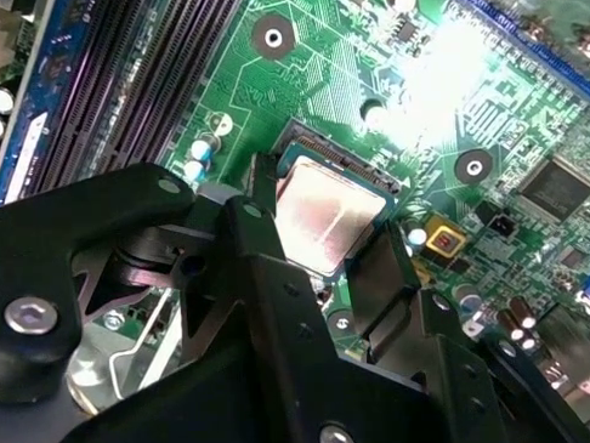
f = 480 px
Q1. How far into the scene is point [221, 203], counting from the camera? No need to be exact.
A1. around 121 millimetres

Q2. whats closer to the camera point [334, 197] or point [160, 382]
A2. point [160, 382]

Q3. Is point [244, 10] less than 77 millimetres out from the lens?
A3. no

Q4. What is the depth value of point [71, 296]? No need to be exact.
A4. around 69 millimetres

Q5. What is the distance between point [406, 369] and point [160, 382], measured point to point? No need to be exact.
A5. around 58 millimetres

